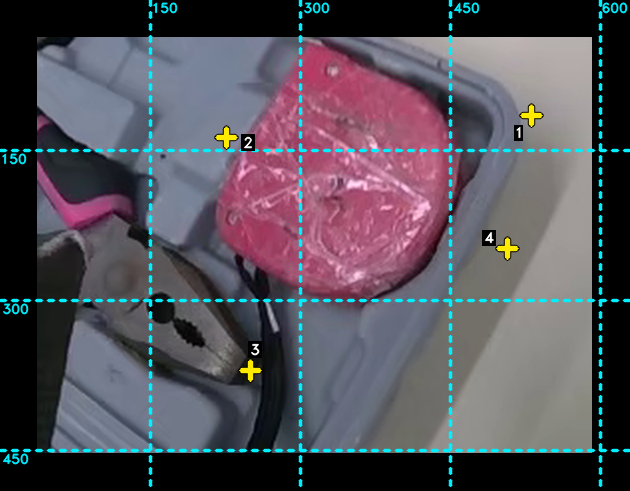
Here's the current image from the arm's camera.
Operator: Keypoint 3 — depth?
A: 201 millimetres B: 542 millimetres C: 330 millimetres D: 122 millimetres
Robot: A
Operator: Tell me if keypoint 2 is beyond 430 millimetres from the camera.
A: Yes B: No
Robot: B
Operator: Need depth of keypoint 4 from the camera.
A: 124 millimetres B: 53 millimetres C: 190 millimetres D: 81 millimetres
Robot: C
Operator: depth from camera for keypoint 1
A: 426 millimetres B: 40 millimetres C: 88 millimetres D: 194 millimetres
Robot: D
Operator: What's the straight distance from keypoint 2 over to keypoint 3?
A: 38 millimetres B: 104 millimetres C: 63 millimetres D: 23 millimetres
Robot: C
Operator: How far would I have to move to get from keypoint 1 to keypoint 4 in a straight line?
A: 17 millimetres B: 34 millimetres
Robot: B
